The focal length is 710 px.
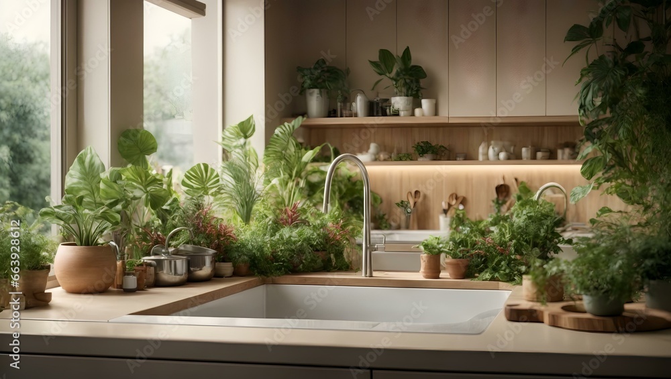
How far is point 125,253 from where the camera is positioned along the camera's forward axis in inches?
108

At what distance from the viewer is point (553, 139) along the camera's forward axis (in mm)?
5574

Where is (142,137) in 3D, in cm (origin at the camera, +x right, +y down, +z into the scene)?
(-87, -23, 321)

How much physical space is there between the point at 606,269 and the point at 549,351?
0.28m

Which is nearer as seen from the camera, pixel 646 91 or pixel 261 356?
pixel 261 356

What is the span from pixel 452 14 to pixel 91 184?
11.9 ft

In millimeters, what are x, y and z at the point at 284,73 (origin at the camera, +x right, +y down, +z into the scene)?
(-388, -876, 5375)

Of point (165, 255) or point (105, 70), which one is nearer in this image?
point (165, 255)

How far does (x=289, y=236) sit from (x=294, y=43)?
3.09 meters

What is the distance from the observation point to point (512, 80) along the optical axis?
5.29 metres

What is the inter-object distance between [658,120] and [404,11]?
2326 mm

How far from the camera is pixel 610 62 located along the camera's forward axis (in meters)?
4.11

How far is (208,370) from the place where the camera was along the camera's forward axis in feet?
5.41

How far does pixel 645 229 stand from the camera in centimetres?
202

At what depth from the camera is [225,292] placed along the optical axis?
2.50 m

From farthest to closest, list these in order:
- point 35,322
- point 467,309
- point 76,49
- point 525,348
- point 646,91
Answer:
point 646,91 → point 76,49 → point 467,309 → point 35,322 → point 525,348

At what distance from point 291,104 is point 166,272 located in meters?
3.25

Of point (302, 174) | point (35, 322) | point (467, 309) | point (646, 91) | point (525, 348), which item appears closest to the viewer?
point (525, 348)

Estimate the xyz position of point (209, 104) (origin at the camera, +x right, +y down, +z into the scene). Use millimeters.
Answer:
(-853, -575, 4801)

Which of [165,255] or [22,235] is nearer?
[22,235]

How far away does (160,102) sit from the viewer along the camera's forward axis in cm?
399

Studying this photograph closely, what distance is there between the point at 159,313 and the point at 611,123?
9.84 feet

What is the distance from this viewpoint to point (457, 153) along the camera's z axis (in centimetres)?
569
